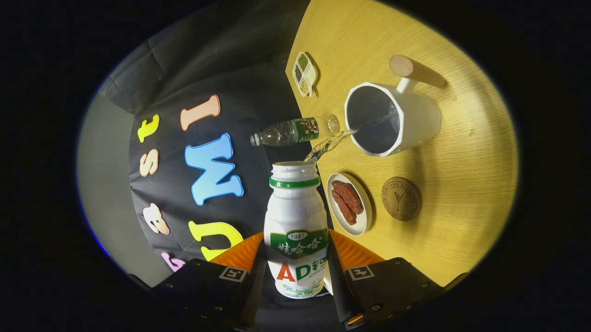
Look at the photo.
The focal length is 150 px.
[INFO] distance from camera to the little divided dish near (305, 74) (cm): 36.7
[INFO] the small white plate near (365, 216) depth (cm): 28.5
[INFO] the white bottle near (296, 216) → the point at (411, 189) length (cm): 17.4
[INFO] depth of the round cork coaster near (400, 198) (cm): 19.4
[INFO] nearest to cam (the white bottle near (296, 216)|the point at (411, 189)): white bottle near (296, 216)
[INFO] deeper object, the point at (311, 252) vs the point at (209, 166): point at (209, 166)
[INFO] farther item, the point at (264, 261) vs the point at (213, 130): point at (213, 130)
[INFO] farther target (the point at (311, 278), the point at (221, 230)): point at (221, 230)
